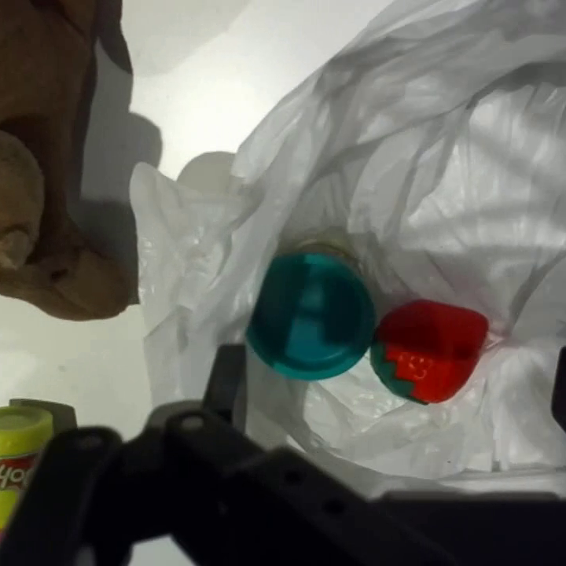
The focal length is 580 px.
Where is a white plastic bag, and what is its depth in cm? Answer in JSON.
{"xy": [538, 156], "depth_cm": 23.5}
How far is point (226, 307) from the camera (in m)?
0.195
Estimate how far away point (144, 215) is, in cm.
23.2
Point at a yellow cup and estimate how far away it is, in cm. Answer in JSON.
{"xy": [13, 429], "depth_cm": 28.1}
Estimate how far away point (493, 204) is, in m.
0.243
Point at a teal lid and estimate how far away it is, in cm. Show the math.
Position in the image: (310, 328)
Edges: (295, 378), (334, 257)
Span in the image = sqrt((334 - 295)**2 + (378 - 257)**2) = 127 px
True span ~ 4.9 cm
Depth = focal length * true span / span in the image = 580 * 4.9 / 127 = 22.4 cm
